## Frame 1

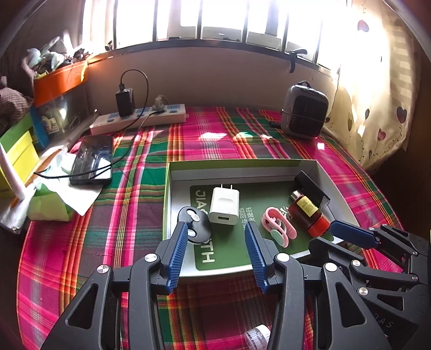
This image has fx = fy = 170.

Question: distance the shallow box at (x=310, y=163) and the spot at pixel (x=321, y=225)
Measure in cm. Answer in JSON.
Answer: {"answer_cm": 12.3}

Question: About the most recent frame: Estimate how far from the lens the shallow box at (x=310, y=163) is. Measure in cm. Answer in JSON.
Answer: {"answer_cm": 24.7}

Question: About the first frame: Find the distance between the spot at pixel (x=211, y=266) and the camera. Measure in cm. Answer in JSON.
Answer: {"answer_cm": 15.2}

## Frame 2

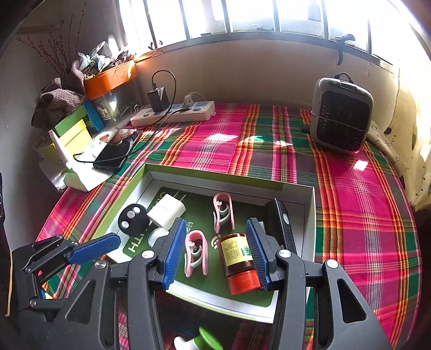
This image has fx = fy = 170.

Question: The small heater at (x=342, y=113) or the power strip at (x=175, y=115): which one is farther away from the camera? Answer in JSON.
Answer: {"answer": "power strip"}

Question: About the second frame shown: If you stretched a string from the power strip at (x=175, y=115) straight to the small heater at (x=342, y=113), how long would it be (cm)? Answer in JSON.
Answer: {"answer_cm": 37.5}

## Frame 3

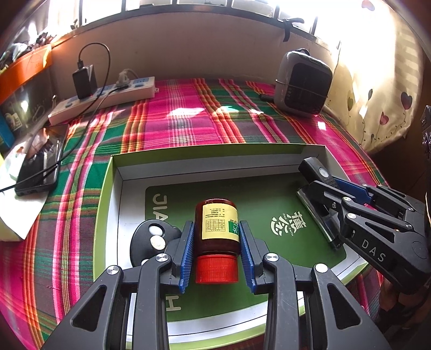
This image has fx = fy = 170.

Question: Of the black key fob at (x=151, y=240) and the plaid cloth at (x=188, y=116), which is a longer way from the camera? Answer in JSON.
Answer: {"answer": "plaid cloth"}

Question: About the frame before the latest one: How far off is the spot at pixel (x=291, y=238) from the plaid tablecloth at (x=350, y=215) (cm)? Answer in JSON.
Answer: {"answer_cm": 10.9}

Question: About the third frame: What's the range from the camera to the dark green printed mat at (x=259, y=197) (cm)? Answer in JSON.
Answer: {"answer_cm": 15.7}

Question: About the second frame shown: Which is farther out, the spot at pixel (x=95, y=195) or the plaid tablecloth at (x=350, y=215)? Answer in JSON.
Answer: {"answer": "spot at pixel (x=95, y=195)"}

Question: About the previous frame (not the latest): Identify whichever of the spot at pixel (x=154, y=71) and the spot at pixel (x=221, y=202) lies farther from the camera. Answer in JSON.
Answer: {"answer": "spot at pixel (x=154, y=71)"}

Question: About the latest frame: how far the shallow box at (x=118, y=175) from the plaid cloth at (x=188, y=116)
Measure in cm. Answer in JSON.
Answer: {"answer_cm": 14.7}

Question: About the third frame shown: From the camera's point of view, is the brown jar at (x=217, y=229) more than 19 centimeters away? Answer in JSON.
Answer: {"answer": false}

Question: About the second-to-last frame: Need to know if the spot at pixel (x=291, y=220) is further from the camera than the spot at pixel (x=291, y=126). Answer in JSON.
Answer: {"answer": false}

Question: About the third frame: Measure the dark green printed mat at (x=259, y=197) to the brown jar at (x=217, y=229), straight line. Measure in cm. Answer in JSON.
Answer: {"answer_cm": 7.2}

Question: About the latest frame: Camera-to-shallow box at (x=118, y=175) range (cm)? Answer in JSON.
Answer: {"answer_cm": 13.7}

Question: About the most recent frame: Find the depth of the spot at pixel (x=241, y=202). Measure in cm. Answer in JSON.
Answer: {"answer_cm": 15.1}

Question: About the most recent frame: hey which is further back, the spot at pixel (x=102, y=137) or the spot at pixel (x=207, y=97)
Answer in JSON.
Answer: {"answer": "spot at pixel (x=207, y=97)"}

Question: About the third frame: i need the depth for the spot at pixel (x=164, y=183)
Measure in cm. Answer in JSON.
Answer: {"answer_cm": 15.3}

